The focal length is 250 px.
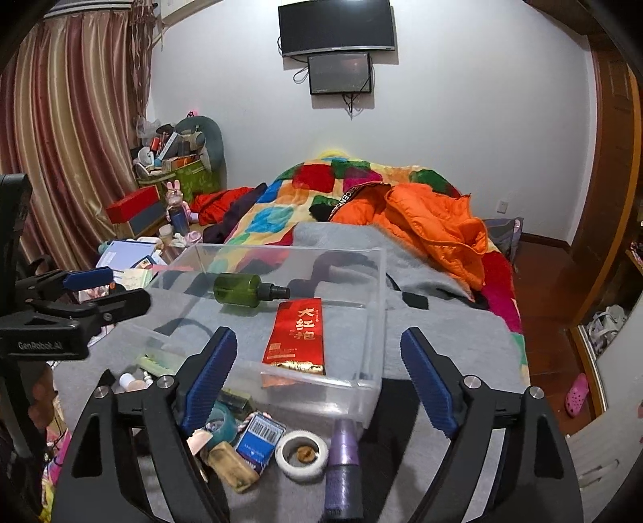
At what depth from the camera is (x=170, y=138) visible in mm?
1504

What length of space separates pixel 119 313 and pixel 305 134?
176.0 cm

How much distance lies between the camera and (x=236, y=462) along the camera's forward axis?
0.133 m

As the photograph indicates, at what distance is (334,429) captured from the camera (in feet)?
0.559

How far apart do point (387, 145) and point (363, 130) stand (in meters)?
0.188

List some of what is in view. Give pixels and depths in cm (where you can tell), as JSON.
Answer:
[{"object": "green plastic spray bottle", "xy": [241, 289], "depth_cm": 29.4}, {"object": "white tape roll", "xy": [304, 454], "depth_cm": 15.0}, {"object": "clear plastic box", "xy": [281, 253]}, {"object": "red foil tea packet", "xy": [295, 336], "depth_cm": 24.7}, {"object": "purple tube", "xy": [343, 467], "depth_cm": 13.1}, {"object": "grey blanket", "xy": [442, 334], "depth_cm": 23.8}]

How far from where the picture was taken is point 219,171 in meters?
1.881

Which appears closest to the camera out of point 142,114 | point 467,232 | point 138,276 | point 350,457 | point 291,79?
point 350,457

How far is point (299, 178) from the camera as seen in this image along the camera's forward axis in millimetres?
854

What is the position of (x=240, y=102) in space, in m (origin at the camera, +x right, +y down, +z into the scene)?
(-0.565, -1.231, 1.499)

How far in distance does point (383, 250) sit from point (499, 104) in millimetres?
1779

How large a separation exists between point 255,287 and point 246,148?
1780mm

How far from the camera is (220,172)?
1.886 meters

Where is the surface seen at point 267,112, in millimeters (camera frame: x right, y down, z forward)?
(-352, -1118, 1524)

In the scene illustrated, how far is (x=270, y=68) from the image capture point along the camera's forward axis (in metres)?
1.308

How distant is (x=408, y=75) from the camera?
115.6 centimetres

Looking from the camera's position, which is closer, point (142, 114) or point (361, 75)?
point (361, 75)

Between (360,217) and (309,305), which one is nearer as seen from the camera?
(309,305)
